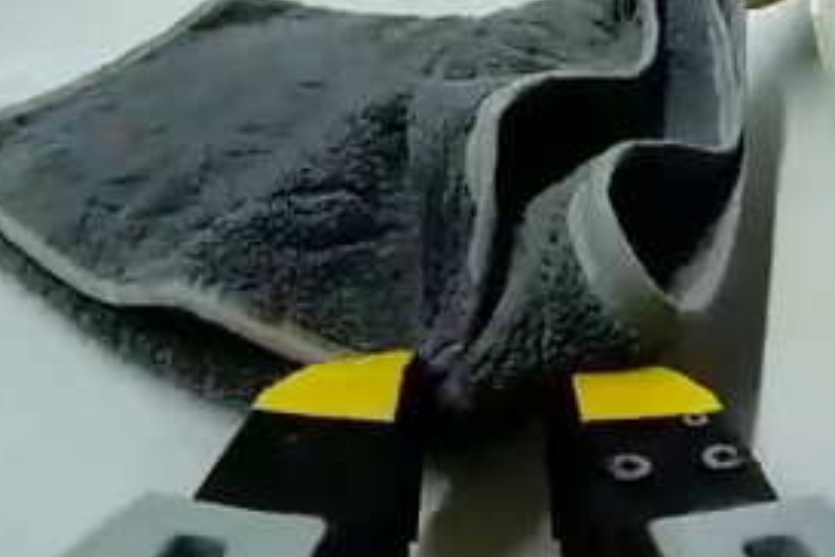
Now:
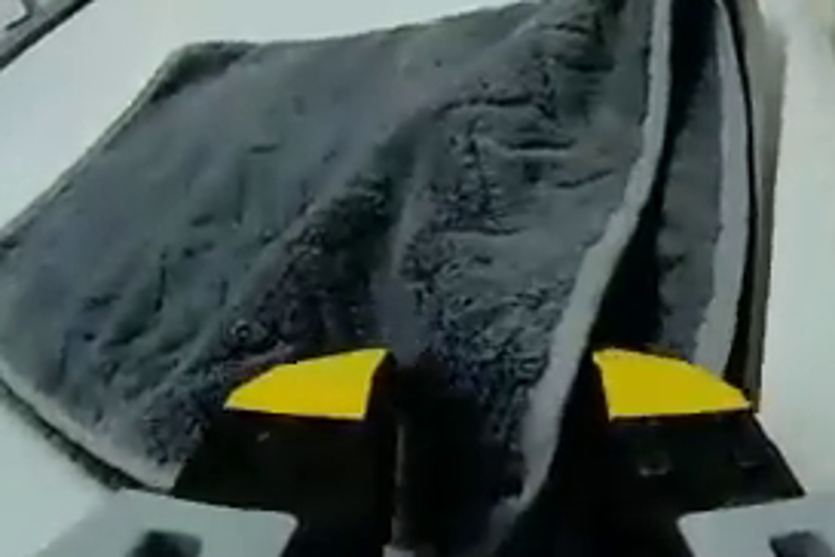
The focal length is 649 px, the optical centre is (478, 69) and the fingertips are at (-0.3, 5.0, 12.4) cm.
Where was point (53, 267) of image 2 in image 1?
[71, 148]
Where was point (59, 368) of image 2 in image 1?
[78, 228]
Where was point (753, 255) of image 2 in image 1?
[734, 267]
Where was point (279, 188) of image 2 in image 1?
[328, 118]
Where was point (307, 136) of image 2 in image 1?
[357, 81]
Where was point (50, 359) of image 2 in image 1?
[67, 219]
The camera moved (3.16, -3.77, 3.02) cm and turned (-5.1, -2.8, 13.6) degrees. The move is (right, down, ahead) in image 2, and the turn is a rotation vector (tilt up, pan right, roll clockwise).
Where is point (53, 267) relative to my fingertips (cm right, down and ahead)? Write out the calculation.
Match in image 1: (71, 148)
Lens distortion: too large to triangulate
Estimated depth: about 24.5 cm
Right of the camera: about -19.9 cm
Down from the camera: about 9.2 cm
Offset = (right, down, depth) - fingertips = (-19.9, 9.2, 24.5) - (-0.3, 5.0, 12.4) = (-19.6, 4.2, 12.1) cm
Between the fingers? no
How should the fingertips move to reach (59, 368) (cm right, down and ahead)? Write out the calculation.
Match in image 1: (78, 228)
Lens distortion: too large to triangulate
Estimated depth: about 18.6 cm
Right of the camera: about -15.7 cm
Down from the camera: about 11.2 cm
Offset = (right, down, depth) - fingertips = (-15.7, 11.2, 18.6) - (-0.3, 5.0, 12.4) = (-15.4, 6.2, 6.2) cm
Between the fingers? no
